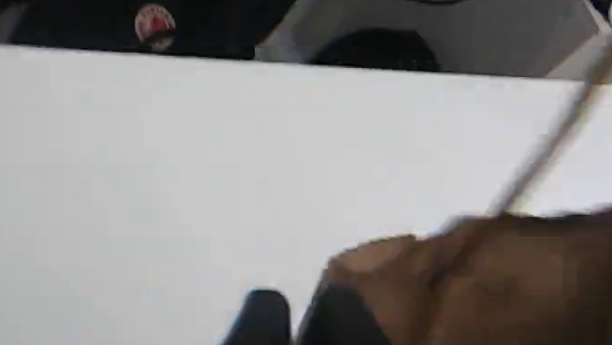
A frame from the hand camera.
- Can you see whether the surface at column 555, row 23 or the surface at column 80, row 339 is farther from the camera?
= surface at column 555, row 23
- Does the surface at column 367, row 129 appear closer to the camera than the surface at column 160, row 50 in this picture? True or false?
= true
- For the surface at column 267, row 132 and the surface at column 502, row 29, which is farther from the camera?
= surface at column 502, row 29
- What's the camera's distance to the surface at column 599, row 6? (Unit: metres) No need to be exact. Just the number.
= 1.15
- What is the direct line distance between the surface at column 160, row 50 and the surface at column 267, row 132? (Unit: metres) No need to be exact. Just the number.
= 0.76
